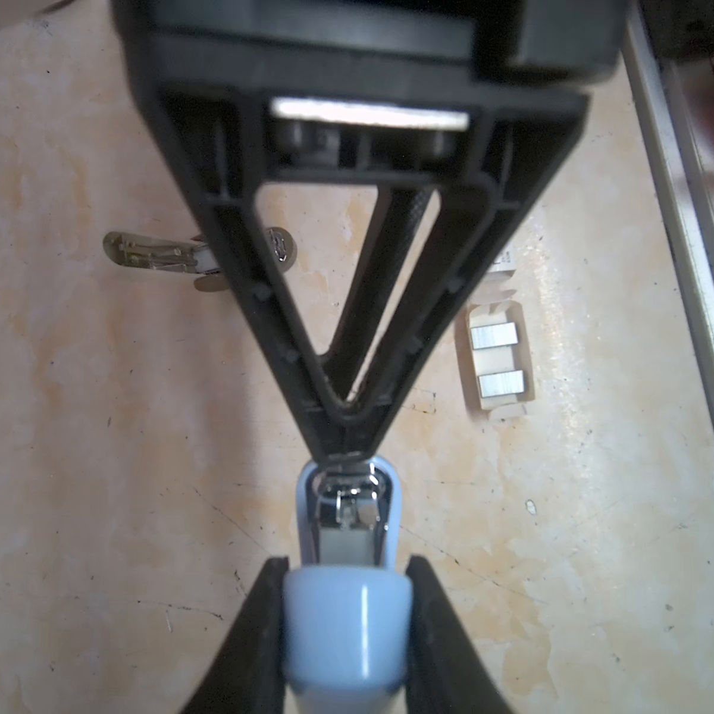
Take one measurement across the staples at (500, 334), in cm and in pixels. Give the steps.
Actual size ≈ 2.6 cm
Edges: (472, 339), (516, 332)
Apparent size = sqrt((516 - 472)^2 + (339 - 332)^2) = 45 px
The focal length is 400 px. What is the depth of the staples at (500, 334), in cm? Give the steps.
Distance = focal length * actual size / apparent size = 400 * 2.6 / 45 = 23.1 cm
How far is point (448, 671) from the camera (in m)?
0.061
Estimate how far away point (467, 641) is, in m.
0.068
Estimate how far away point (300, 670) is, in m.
0.069
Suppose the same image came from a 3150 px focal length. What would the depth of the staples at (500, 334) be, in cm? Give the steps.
Distance = focal length * actual size / apparent size = 3150 * 2.6 / 45 = 182.0 cm
